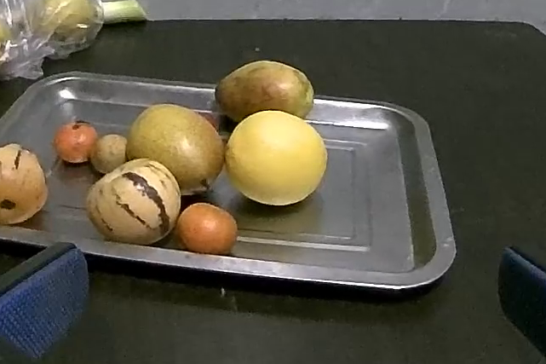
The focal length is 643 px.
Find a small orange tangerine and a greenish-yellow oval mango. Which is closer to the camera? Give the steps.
Small orange tangerine: pixel (207, 227), depth ≈ 32.2 cm
Greenish-yellow oval mango: pixel (175, 148), depth ≈ 35.7 cm
Compare the depths: 32.2 < 35.7
Closer: small orange tangerine
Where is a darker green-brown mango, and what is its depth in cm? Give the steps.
Position in the image: (265, 90)
Opposite edges: (217, 93), (312, 86)
Span in the image = √((312 - 217)² + (93 - 86)²) = 95 px
True span ≈ 6.7 cm
Distance = focal length · true span / span in the image = 643 · 6.7 / 95 = 45.3 cm
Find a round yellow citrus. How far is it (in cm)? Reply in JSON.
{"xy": [275, 159], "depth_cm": 35.6}
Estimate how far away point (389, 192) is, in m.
0.404
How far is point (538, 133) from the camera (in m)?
0.482
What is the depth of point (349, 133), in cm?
46.8
